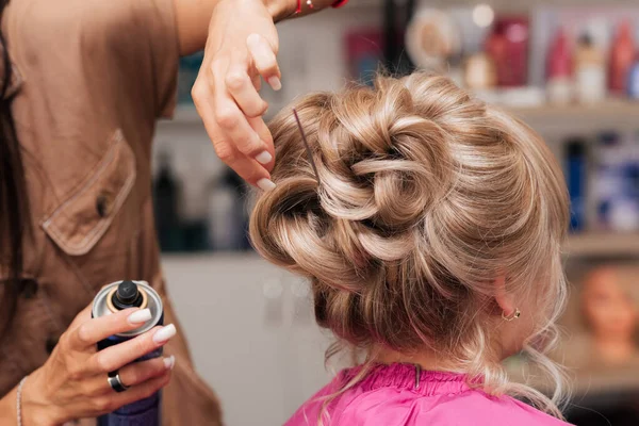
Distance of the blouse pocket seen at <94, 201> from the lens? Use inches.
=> Approx. 34.5 in.
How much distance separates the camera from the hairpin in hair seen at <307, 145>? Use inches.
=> Approx. 30.2 in.
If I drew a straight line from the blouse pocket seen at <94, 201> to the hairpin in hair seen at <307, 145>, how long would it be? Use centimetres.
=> Approx. 21.7 cm.
